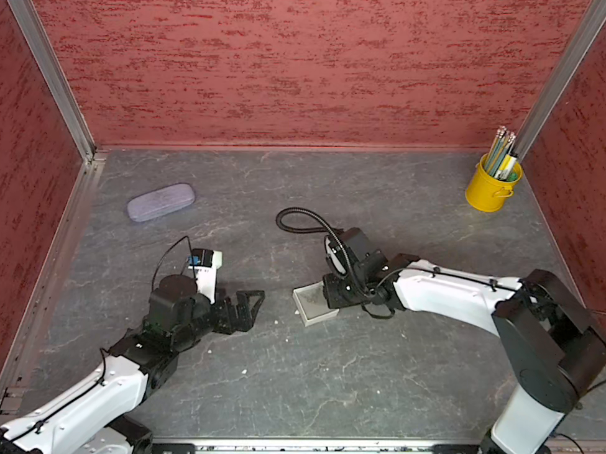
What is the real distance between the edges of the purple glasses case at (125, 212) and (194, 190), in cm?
17.1
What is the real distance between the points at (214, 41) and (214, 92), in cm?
14.6
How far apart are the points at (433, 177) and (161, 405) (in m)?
0.835
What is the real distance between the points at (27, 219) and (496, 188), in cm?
106.1
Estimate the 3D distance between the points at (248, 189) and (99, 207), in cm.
37.2
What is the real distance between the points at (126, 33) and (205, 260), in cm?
56.7
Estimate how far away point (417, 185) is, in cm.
116.4
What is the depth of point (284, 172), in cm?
119.0
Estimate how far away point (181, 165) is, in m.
1.201
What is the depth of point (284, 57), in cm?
103.2
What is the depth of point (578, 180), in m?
1.025
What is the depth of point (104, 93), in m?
1.130
